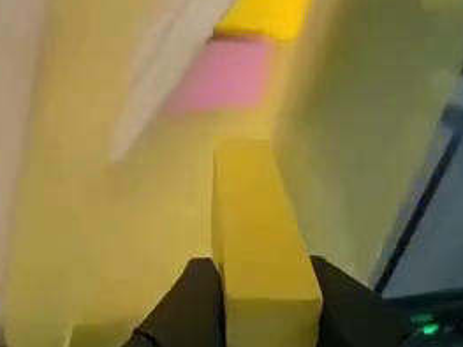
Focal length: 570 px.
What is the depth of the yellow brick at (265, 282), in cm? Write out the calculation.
Real size ≈ 1.4 cm
Opposite edges: (224, 284), (316, 280)
Size in the image = sqrt((316 - 224)^2 + (284 - 280)^2) = 92 px
Depth = focal length * real size / size in the image = 570 * 1.4 / 92 = 8.7 cm
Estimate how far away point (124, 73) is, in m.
0.17
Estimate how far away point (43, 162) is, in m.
0.19
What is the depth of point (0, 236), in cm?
20.4
